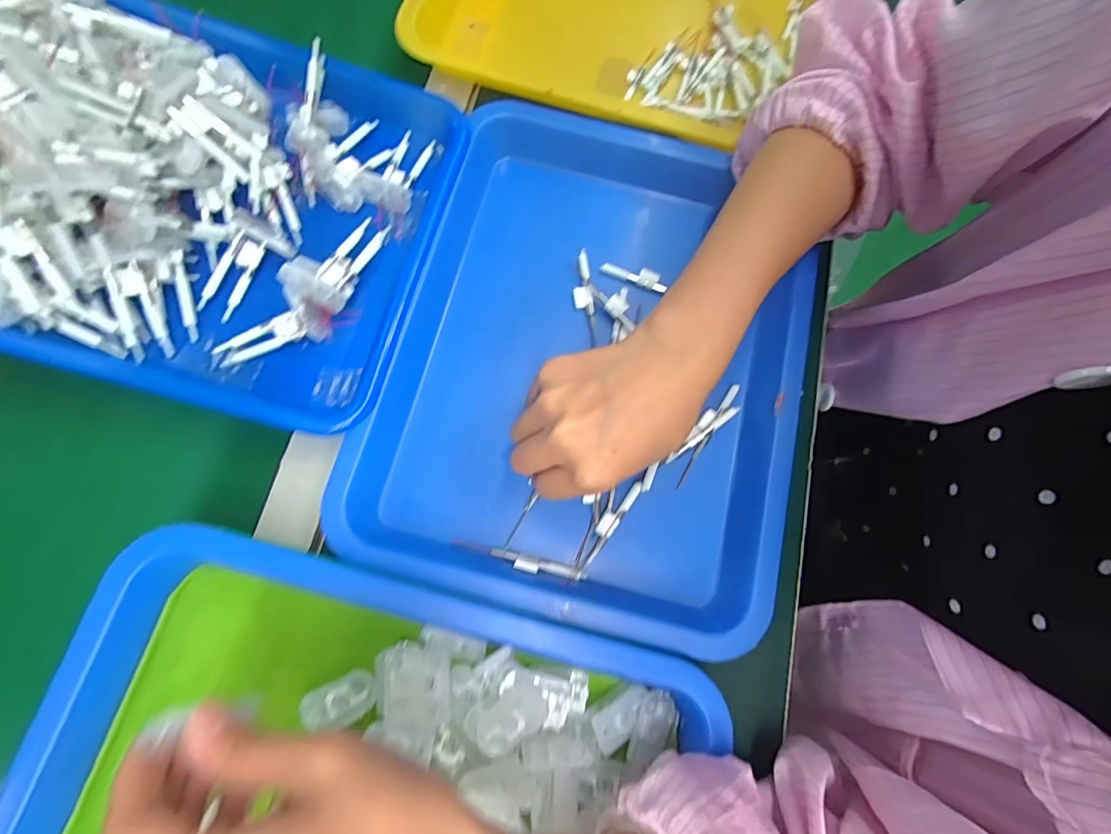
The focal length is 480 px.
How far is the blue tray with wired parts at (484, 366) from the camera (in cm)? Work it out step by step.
Edge pixels: (660, 135), (533, 619)
Physical size ≈ 33.7 cm
Size in pixels = √((660 − 533)² + (619 − 135)²) = 500 px
Depth = focal length × physical size / size in pixels = 480 × 33.7 / 500 = 32.4 cm
